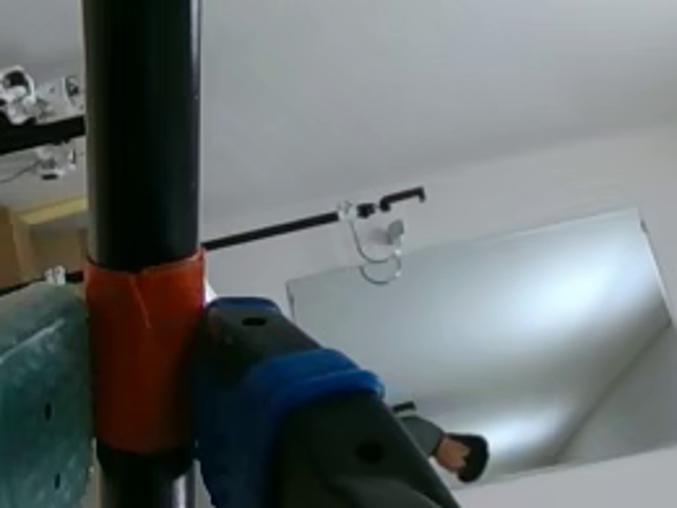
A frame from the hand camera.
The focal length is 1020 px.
<question>Pixel (407, 11) is it farther from camera than pixel (350, 282)? (Y/N)</question>
<answer>N</answer>
<question>Estimate the real-world distance between pixel (402, 194) and pixel (514, 79). In metres, please.</question>
<answer>roughly 0.48 m</answer>
<question>How far off is pixel (256, 470) from whoever took this picture? In metres, please.</question>
<answer>roughly 0.10 m</answer>
<question>What is the true 3D distance from pixel (256, 470) to pixel (407, 11)? In metres, please.</question>
<answer>roughly 2.04 m</answer>
<question>Quick one: depth of pixel (402, 194)? In metres, please.</question>
<answer>roughly 2.73 m</answer>
